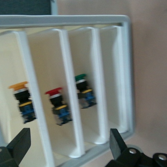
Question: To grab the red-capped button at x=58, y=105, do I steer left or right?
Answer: Left.

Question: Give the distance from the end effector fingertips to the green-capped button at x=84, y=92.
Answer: About 0.147 metres.

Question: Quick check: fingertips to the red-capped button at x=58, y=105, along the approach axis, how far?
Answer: About 0.123 metres.

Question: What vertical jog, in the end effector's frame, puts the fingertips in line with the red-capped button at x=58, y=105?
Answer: Up 0.007 metres.

